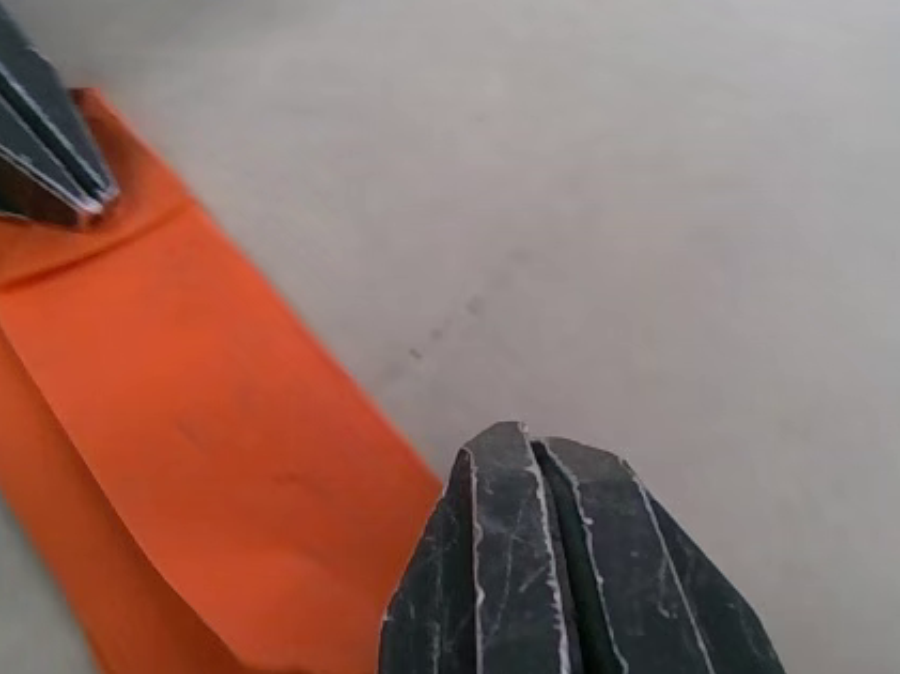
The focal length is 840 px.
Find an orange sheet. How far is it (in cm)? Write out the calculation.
Location: (216, 499)
Edges: (4, 494), (302, 327)
Span in pixels = sqrt((302 - 4)^2 + (494 - 327)^2) = 342 px
True span: about 4.0 cm
Depth = focal length * true span / span in pixels = 840 * 4.0 / 342 = 9.8 cm
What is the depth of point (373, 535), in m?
0.097
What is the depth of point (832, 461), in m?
0.105
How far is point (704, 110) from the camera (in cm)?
13.7
